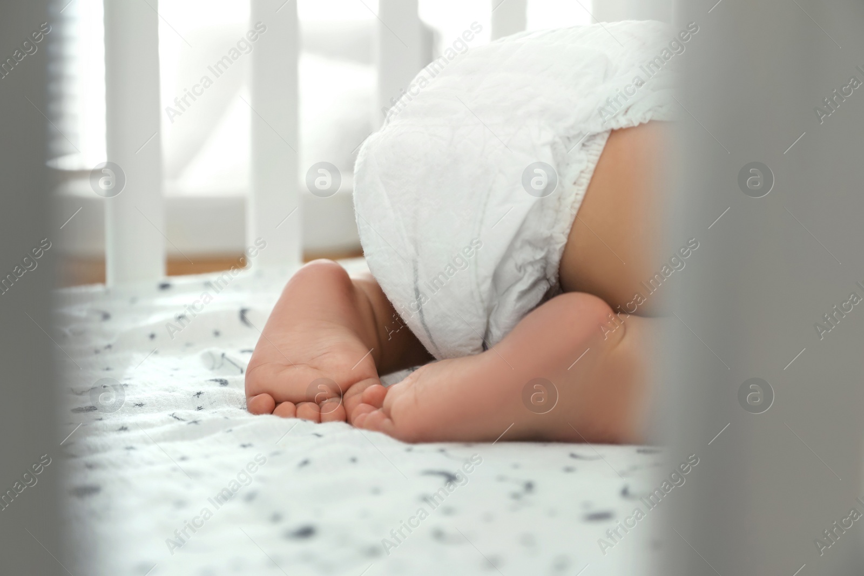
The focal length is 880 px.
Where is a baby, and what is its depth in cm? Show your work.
Position in the image: (494, 253)
Edge pixels: (363, 426), (663, 28)
Apparent size = sqrt((663 - 363)^2 + (426 - 28)^2) = 498 px
Physical size: about 25.3 cm
Distance = focal length * physical size / apparent size = 880 * 25.3 / 498 = 44.7 cm
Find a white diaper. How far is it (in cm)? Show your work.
Position in the image: (489, 172)
Edge pixels: (391, 327), (621, 21)
Apparent size = sqrt((621 - 391)^2 + (327 - 21)^2) = 383 px
Physical size: about 19.8 cm
Distance = focal length * physical size / apparent size = 880 * 19.8 / 383 = 45.5 cm
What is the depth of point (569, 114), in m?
0.441
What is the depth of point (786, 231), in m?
0.232
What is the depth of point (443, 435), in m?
0.413
